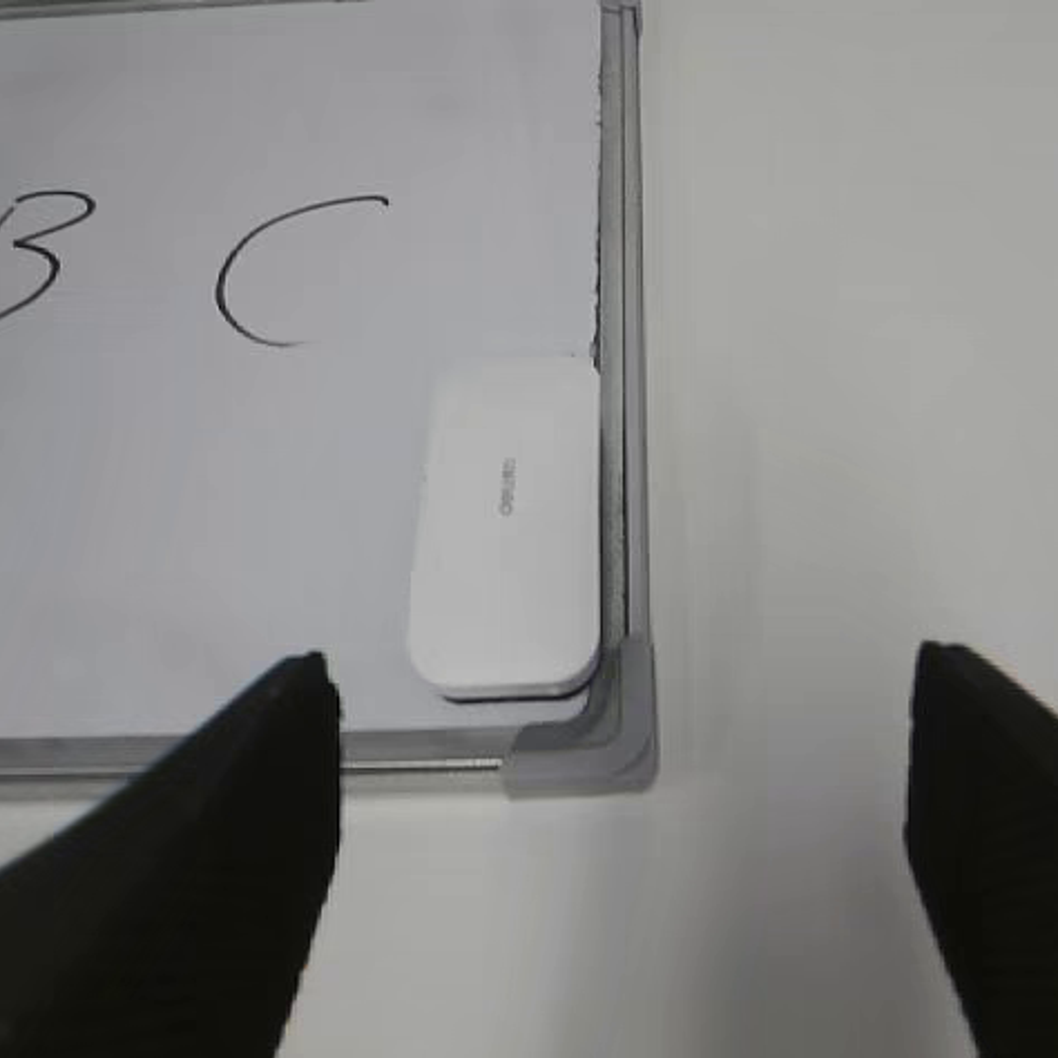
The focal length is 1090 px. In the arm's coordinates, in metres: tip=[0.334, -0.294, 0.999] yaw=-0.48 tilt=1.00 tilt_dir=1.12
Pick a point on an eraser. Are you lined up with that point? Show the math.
Eraser: pixel (503, 525)
Going straight down, the gripper lands at: (638, 1014)
Gap right in the picture ~ -0.042 m
Gap up in the picture ~ 0.147 m
Picture right, in the arm's axes = (cos(yaw), sin(yaw)) = (cos(-0.48), sin(-0.48)) = (0.887, -0.462)
Picture up, in the arm's axes = (-sin(yaw), cos(yaw)) = (0.462, 0.887)
Move = gap right * picture right + gap up * picture up = -0.042 * (0.887, -0.462) + 0.147 * (0.462, 0.887) = (0.031, 0.150) m
New position = tip + move = (0.334, -0.294) + (0.031, 0.150) = (0.365, -0.144) m
Length of the move = sqrt(0.031**2 + 0.150**2) = 0.153 m
Lined up (within 0.02 m)? 0.153 >= 0.02, so no
